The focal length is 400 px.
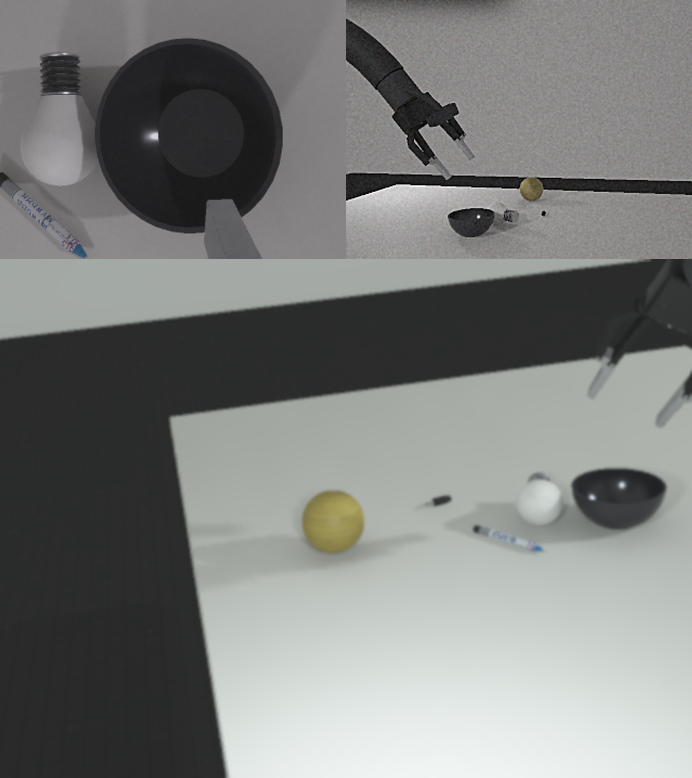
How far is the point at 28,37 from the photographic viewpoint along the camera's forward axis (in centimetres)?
28.5

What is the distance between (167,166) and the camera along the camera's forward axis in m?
0.246

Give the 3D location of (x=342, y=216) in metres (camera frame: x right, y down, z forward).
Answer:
(0.089, 0.045, 0.224)

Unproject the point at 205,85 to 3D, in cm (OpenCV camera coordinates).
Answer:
(1.9, -2.6, 23.9)

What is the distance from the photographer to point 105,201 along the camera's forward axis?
0.876ft

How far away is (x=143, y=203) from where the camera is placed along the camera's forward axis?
0.730ft

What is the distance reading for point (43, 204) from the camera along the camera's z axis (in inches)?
11.11

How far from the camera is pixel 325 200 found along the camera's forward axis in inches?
8.90

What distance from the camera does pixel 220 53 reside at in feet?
0.672

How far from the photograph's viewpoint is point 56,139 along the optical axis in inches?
8.83

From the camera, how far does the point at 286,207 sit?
232 millimetres

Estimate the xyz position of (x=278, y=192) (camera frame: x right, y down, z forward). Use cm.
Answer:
(5.8, 3.5, 23.3)
